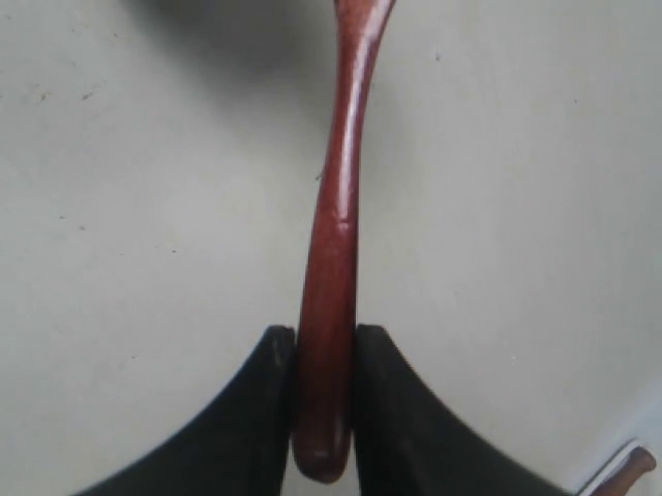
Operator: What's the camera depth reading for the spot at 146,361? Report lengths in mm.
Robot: 237
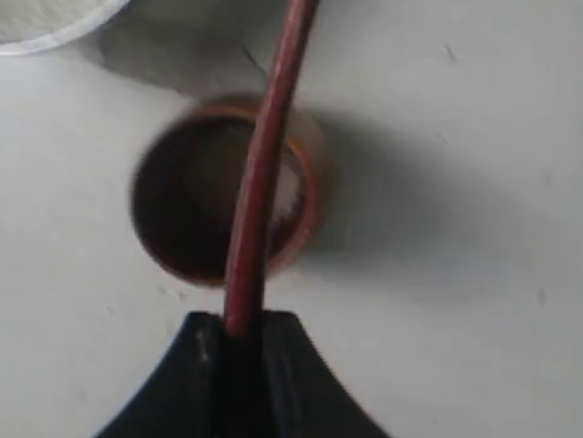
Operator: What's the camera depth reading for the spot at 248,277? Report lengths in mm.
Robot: 105
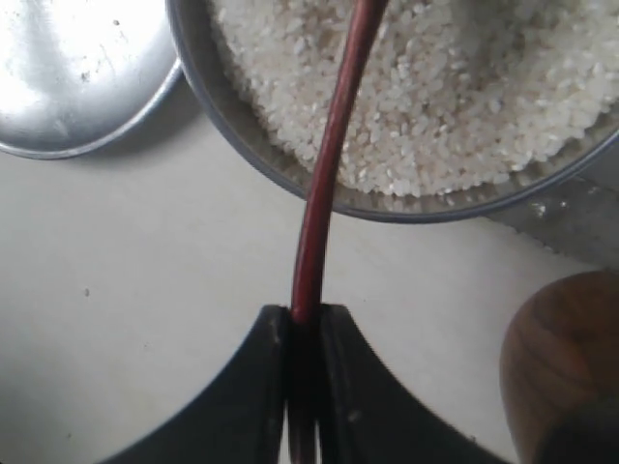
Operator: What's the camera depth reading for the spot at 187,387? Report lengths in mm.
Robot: 268
